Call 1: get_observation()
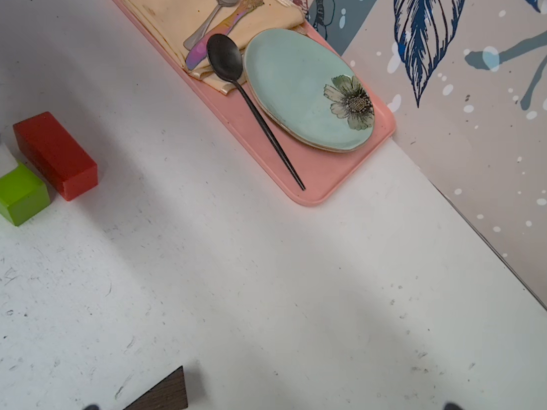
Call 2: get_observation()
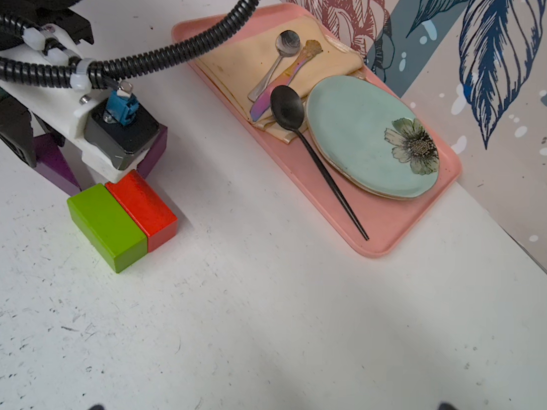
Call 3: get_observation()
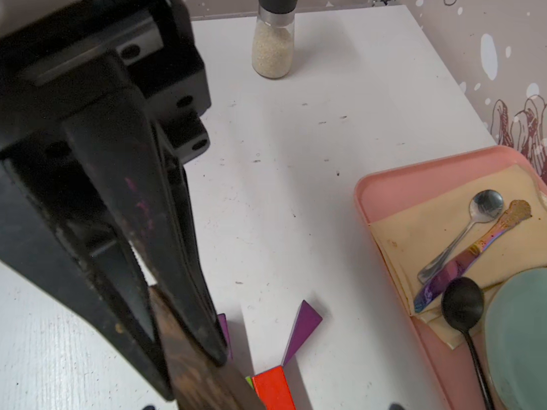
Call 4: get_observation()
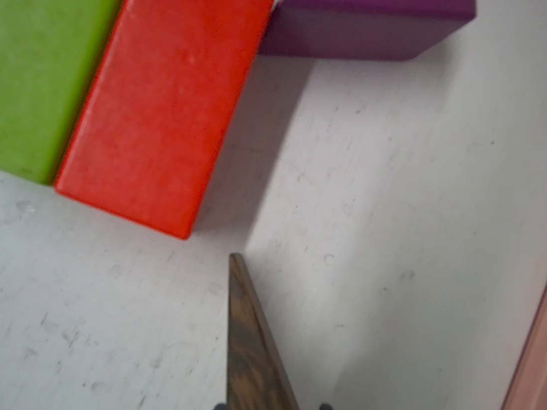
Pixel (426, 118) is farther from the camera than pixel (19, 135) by 6.1 cm.
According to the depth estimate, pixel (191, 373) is 10.4 cm from the camera.
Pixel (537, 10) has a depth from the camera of 14.3 cm.
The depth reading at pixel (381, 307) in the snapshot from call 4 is 12.3 cm.
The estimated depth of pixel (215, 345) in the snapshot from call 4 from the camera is 10.6 cm.
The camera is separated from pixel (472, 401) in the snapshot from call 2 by 31.4 cm.
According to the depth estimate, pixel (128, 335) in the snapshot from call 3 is 9.3 cm from the camera.
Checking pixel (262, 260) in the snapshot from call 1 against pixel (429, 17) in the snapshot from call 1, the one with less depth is pixel (262, 260) in the snapshot from call 1.
